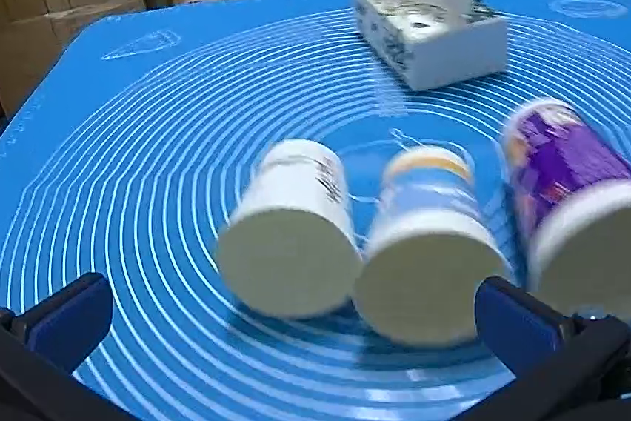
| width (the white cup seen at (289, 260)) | 6 cm |
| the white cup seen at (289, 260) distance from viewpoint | 25 cm |
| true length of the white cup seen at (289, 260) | 9 cm |
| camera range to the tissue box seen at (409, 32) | 40 cm |
